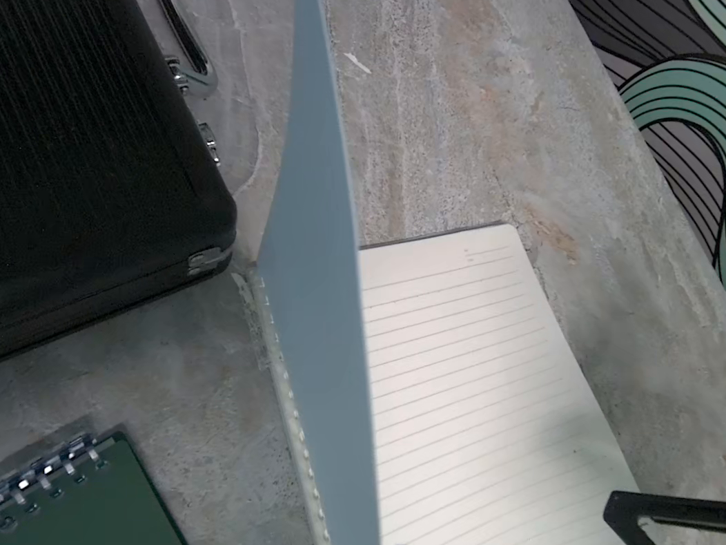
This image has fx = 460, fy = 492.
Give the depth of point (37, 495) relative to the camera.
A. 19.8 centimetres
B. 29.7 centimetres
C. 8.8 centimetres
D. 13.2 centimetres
A. 19.8 centimetres
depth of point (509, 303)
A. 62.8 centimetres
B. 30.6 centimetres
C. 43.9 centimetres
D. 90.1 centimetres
B. 30.6 centimetres
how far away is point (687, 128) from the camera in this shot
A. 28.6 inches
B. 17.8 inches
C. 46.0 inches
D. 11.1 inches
B. 17.8 inches
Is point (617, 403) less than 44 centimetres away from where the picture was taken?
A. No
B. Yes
B. Yes
